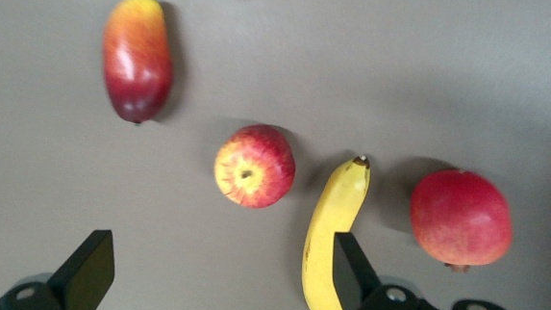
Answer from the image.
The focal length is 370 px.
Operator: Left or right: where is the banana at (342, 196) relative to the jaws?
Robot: right
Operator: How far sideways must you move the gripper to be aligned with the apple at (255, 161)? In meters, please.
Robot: 0.018 to the right
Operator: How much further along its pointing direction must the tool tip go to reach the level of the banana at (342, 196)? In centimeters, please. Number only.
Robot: 16.8
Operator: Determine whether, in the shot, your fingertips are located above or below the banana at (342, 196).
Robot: below
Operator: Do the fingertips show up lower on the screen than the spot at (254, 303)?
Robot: no
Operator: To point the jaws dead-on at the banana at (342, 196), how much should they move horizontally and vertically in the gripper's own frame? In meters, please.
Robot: 0.096 to the right; 0.030 down
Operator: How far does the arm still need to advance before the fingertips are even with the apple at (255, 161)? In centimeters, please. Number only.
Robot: 15.3
